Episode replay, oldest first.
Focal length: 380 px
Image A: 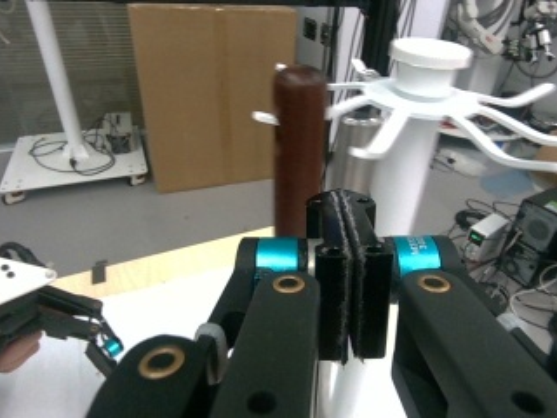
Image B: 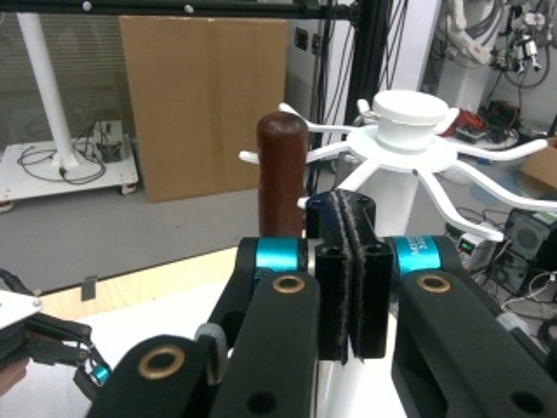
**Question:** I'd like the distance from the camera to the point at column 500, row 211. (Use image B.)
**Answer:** 6.9 ft.

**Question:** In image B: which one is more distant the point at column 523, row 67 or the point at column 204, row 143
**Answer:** The point at column 523, row 67.

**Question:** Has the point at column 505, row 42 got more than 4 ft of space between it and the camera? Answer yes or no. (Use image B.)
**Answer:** Yes.

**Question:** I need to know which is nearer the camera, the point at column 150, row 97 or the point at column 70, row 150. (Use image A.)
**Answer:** The point at column 150, row 97.

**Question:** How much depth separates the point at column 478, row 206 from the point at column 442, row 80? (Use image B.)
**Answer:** 2.1 ft.

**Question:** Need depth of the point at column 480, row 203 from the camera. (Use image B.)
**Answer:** 7.2 ft.

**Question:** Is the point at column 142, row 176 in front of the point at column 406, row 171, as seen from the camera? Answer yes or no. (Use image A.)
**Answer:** No.

